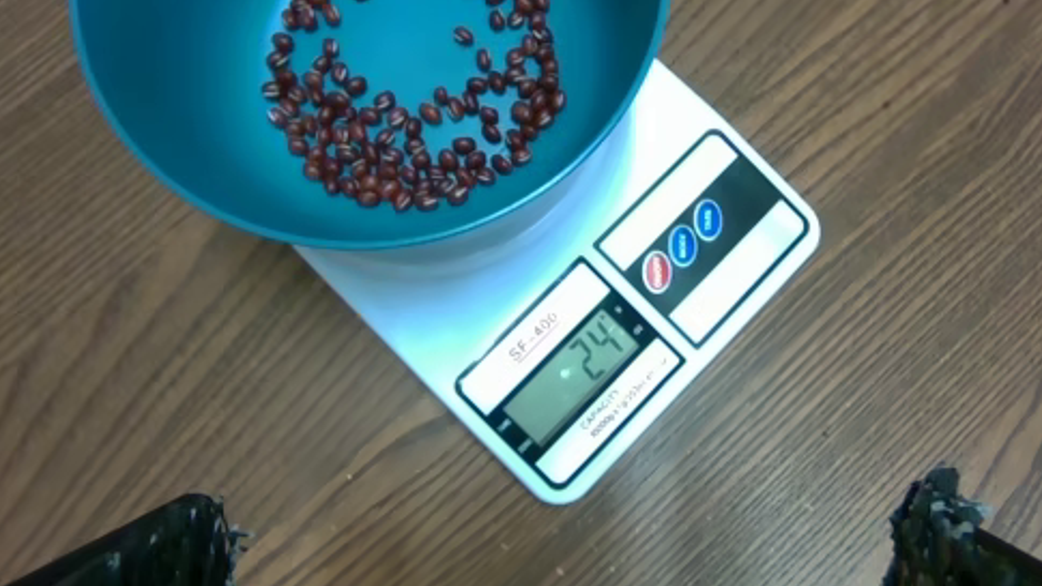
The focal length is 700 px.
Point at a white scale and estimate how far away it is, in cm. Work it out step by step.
Location: (606, 286)
Opposite edges: (427, 386), (708, 105)
Size in pixels = sqrt((708 - 427)^2 + (386 - 105)^2) = 397 px
Real size: about 15.3 cm
Depth = focal length * real size / size in pixels = 700 * 15.3 / 397 = 27.0 cm
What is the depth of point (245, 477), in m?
0.267
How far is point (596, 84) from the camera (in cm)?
24.2
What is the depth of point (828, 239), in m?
0.288
